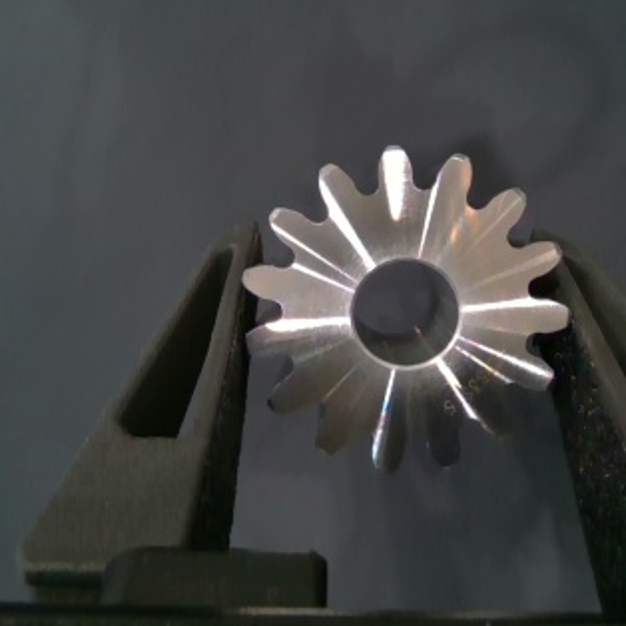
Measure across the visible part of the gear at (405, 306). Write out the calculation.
True size ≈ 4.3 cm
Endpoints: (389, 148), (418, 428)
Size in pixels = √((418 − 389)² + (428 − 148)²) = 281 px
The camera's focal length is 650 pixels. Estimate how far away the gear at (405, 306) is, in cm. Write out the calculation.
Distance from the camera = focal length × true size ÷ size in pixels = 650 × 4.3 ÷ 281 = 9.9 cm
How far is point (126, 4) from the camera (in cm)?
19.4
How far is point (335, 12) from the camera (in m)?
0.19
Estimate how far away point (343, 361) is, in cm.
10.0
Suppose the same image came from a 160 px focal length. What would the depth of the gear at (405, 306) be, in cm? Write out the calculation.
Distance from the camera = focal length × true size ÷ size in pixels = 160 × 4.3 ÷ 281 = 2.4 cm
